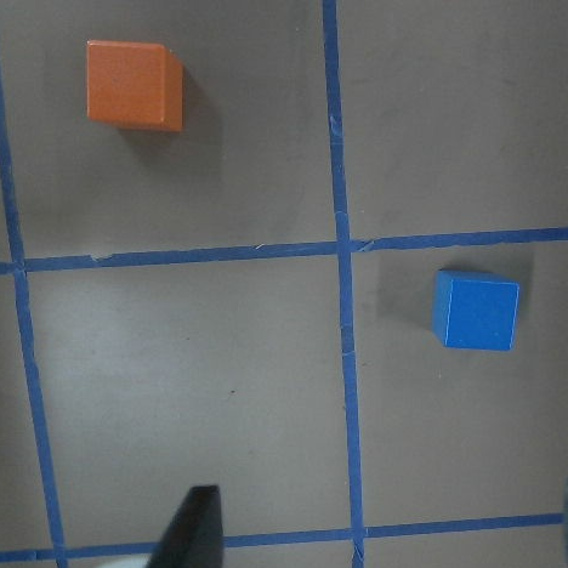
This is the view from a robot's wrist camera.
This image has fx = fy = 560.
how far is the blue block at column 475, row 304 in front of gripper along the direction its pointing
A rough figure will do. About 23cm.
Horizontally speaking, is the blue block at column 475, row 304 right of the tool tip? Yes
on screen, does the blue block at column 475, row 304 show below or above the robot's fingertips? Above.
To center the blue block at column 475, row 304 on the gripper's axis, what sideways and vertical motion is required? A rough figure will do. Right 8cm, up 3cm.
